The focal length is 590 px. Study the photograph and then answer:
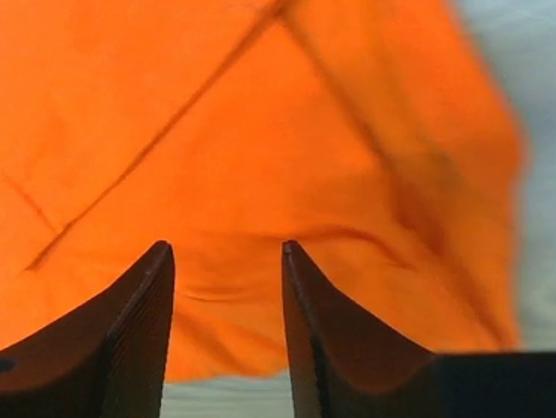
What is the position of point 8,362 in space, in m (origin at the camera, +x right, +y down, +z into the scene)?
(-0.035, 0.020, 0.076)

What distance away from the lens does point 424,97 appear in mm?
190

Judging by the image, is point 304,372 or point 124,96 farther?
point 124,96

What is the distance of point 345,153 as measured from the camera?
7.97 inches

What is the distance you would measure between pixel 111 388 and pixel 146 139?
0.500 ft

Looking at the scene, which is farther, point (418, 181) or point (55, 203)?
point (55, 203)

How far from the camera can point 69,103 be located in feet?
0.750

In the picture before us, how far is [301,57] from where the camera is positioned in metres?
0.196

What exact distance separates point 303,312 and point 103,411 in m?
0.036

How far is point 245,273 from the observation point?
22.5 cm

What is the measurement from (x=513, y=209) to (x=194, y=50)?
12.1 cm

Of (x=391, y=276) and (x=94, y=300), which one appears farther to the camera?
(x=391, y=276)

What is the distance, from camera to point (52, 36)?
224mm

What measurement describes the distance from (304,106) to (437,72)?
0.045 metres

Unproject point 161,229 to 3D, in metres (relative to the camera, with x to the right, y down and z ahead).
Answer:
(-0.046, 0.008, 0.229)

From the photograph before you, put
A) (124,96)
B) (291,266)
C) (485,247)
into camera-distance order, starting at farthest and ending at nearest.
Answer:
(124,96) → (485,247) → (291,266)

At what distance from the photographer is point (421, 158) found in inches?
7.76

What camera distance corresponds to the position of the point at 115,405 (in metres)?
0.083

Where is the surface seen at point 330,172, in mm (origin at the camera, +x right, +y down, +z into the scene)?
(18, -13, 206)

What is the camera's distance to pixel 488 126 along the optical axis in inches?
7.38

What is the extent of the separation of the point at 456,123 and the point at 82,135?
142mm

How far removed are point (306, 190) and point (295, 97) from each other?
0.033 metres

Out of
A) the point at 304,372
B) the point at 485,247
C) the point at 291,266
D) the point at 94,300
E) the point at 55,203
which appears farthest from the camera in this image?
the point at 55,203
